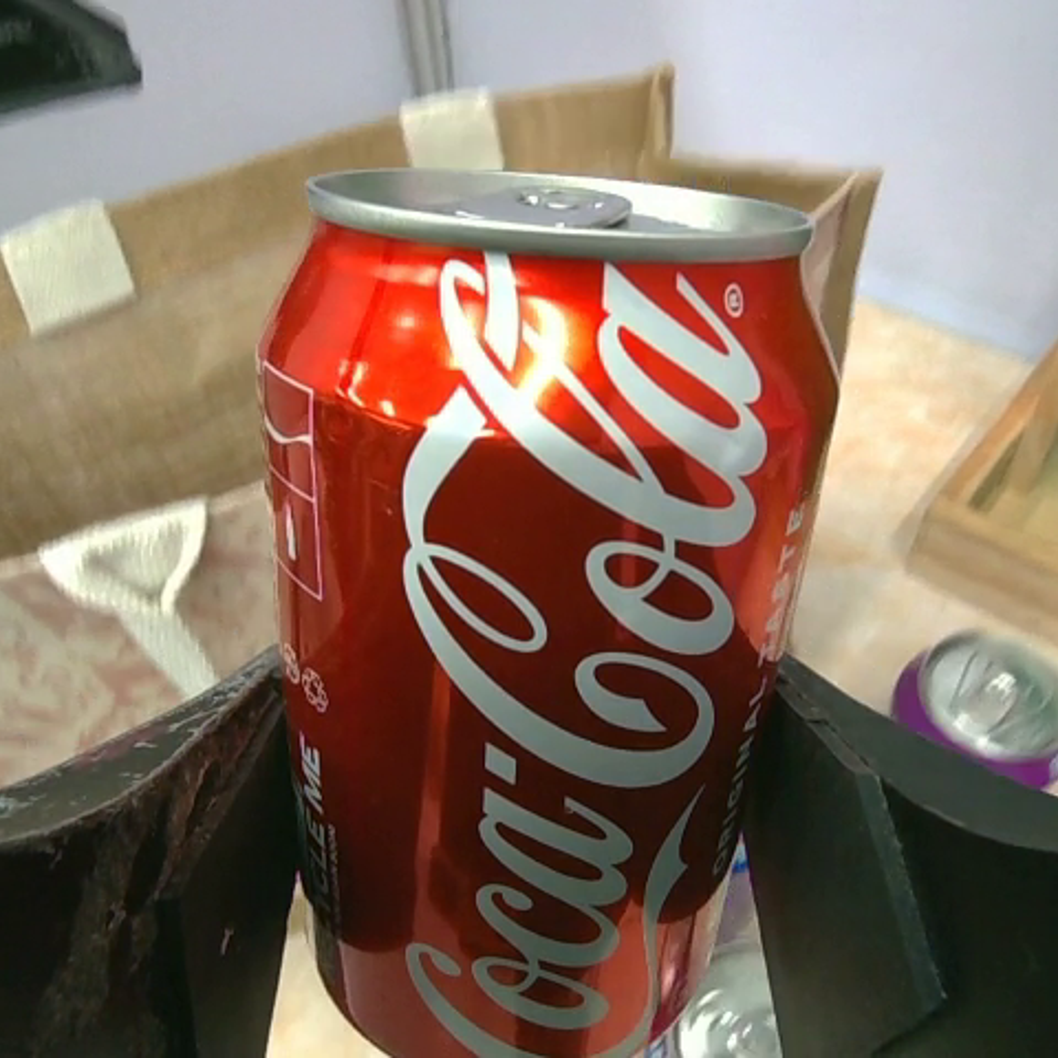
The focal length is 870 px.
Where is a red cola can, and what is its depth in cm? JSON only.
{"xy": [556, 618], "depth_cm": 8.1}
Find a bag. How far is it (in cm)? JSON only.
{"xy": [115, 419], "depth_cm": 33.2}
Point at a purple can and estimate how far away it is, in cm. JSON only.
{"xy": [986, 706], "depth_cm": 31.1}
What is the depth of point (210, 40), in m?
0.72
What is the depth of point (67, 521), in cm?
33.7
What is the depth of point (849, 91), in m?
0.64
